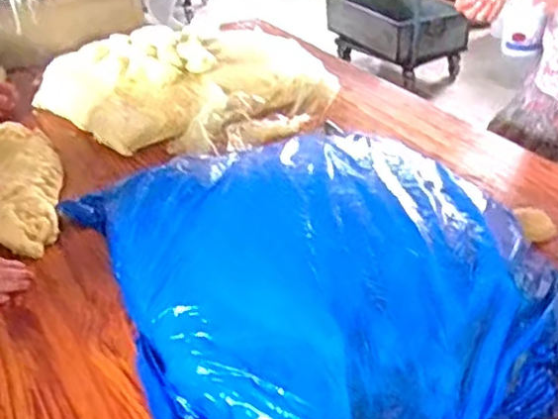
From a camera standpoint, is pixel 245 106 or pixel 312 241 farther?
pixel 245 106

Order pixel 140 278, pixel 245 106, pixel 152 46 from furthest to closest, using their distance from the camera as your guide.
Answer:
1. pixel 152 46
2. pixel 245 106
3. pixel 140 278

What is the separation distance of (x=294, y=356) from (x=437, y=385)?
17.6 cm

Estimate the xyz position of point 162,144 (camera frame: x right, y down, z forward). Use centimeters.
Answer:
(-25.9, -14.4, 158.3)

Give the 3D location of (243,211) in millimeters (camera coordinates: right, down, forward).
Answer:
(-54, 4, 1077)

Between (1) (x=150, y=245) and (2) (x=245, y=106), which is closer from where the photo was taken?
(1) (x=150, y=245)

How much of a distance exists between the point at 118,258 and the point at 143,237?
7.5 centimetres

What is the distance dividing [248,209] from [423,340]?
13.83 inches

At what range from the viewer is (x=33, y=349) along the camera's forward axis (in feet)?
3.369

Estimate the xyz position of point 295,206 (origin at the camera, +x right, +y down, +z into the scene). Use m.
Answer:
(0.024, -0.004, 1.060)

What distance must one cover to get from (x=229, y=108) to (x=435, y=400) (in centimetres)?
95.2

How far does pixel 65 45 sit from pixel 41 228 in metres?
1.054

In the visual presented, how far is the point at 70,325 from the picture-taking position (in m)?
1.076

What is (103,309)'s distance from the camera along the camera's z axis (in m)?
1.104

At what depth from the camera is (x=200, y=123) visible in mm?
1586

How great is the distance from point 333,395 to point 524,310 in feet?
0.937

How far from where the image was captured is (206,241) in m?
1.046

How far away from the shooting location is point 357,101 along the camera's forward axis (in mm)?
1704

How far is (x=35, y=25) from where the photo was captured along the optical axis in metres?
2.075

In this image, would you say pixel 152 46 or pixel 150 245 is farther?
pixel 152 46

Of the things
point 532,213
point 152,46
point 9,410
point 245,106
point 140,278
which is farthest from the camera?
point 152,46

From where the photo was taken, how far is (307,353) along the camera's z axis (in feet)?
2.813

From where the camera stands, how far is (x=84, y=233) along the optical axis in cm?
130.7
